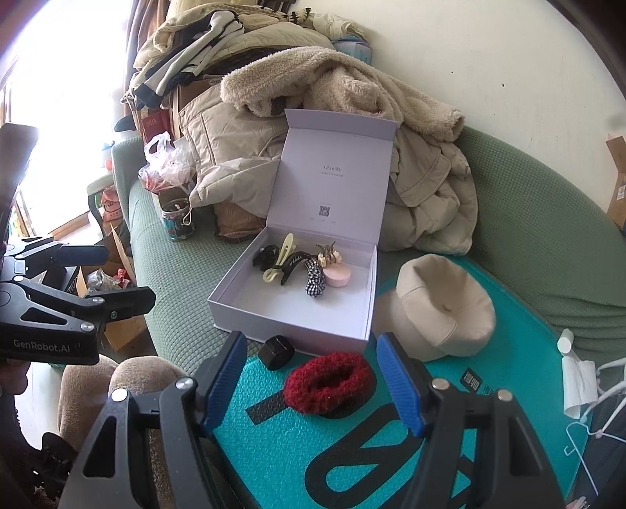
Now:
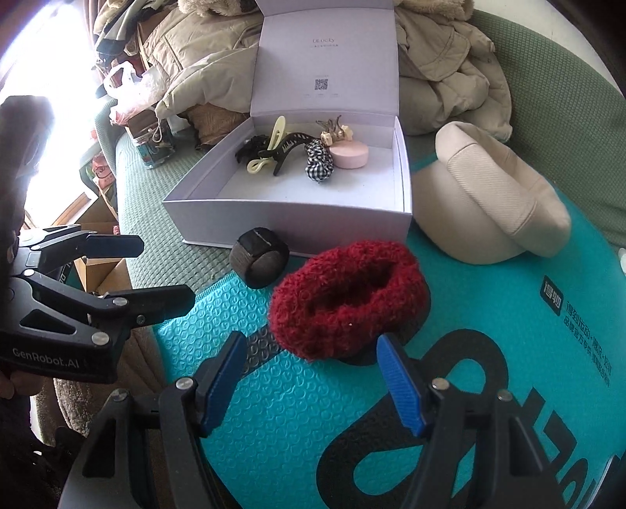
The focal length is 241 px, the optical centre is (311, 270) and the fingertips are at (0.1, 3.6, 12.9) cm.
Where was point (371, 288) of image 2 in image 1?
[340, 380]
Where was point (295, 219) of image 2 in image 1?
[297, 332]
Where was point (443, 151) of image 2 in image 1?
[400, 288]
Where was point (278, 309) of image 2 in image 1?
[292, 387]
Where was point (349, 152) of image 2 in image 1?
[337, 275]
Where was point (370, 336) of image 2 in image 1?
[338, 403]
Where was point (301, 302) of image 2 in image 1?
[305, 384]
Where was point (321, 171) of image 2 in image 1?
[316, 291]
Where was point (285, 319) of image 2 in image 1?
[296, 392]
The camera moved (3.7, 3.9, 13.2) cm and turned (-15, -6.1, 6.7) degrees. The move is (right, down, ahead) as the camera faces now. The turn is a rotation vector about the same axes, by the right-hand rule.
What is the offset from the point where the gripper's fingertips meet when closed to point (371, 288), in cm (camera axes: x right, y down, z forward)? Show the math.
In image 1: (340, 380)
Lens distortion: too large to triangulate
Estimated depth: about 14.6 cm
Right of the camera: about 3.8 cm
Down from the camera: about 1.1 cm
Offset = (right, down, depth) - fingertips = (3.8, 1.1, 14.6) - (0.1, 3.6, 12.9) = (3.7, -2.5, 1.7) cm
Is that point where the fingertips would close? no
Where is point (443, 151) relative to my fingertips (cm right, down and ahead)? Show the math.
In image 1: (400, 288)
Lens distortion: too large to triangulate
Estimated depth: about 18.9 cm
Right of the camera: about 13.0 cm
Down from the camera: about -11.6 cm
Offset = (right, down, depth) - fingertips = (13.0, -11.6, 18.9) - (0.1, 3.6, 12.9) = (12.9, -15.2, 6.0) cm
Is that point where the fingertips would close? no
